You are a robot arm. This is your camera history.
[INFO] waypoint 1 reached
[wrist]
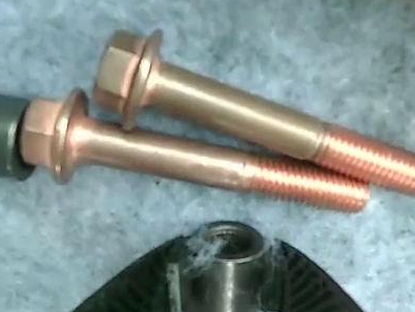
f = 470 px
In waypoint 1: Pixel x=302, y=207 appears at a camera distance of 4 inches.
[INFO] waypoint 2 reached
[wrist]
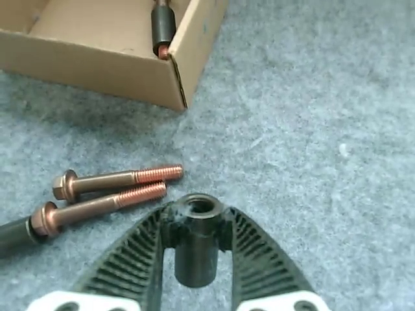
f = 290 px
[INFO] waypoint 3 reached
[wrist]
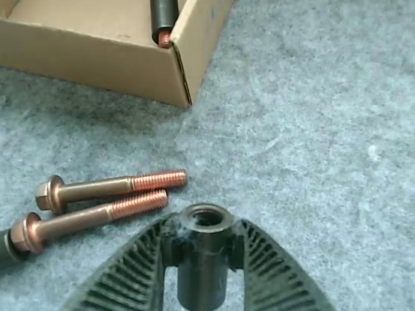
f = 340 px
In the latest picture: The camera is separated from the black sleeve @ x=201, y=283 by 4 inches.
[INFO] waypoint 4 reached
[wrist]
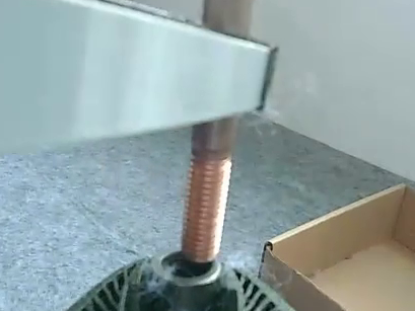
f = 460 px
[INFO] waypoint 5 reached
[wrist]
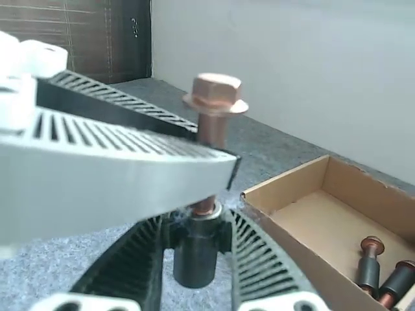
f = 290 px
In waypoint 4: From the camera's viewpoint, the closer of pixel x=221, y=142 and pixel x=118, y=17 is pixel x=118, y=17.
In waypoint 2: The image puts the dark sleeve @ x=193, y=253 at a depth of 4 inches.
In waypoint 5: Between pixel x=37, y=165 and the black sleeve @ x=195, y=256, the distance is 3 inches.
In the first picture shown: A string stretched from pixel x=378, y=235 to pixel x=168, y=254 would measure 2 inches.
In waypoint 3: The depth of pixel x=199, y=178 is 7 inches.
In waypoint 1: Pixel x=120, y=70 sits 3 inches from the camera.
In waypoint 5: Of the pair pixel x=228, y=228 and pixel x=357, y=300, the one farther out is pixel x=357, y=300.
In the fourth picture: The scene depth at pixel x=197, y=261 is 4 inches.
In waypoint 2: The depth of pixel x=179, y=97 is 7 inches.
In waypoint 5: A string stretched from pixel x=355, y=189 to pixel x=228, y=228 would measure 11 inches.
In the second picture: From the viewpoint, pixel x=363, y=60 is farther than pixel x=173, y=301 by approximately 2 inches.
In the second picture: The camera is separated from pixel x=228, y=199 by 7 inches.
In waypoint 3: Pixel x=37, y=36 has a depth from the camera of 7 inches.
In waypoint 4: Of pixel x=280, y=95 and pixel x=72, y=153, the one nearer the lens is pixel x=72, y=153.
